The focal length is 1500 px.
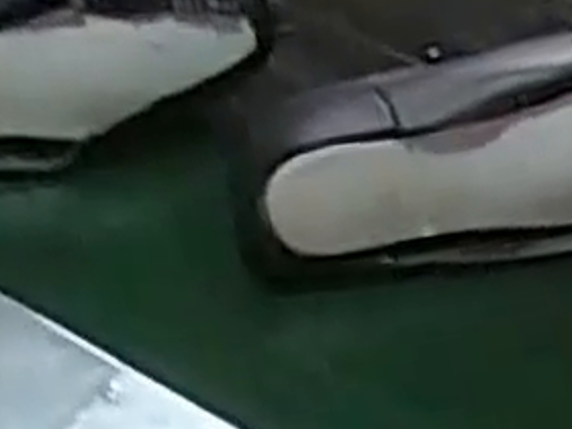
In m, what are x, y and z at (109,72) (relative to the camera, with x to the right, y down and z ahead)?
(-0.097, -0.079, 0.851)

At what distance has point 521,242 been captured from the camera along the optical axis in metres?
0.808

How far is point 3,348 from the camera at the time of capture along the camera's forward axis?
2.423 feet

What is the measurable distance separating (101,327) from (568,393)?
23.5 cm

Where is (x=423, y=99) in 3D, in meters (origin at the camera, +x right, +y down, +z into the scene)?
(0.072, -0.060, 0.781)

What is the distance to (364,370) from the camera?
760 mm

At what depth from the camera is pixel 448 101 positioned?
779mm

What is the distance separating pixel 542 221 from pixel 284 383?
0.562 feet

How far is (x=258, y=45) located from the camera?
0.867m

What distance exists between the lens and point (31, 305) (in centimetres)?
75.8

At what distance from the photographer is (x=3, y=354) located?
2.421 ft

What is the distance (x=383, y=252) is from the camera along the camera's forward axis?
0.795 m

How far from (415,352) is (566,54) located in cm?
18.1

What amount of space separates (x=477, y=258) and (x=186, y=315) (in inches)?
6.20

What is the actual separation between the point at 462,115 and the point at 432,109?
0.016 meters

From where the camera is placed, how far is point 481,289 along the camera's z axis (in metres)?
0.797

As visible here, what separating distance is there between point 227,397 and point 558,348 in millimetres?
174

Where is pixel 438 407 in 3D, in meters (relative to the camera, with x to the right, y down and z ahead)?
(0.076, 0.096, 0.746)
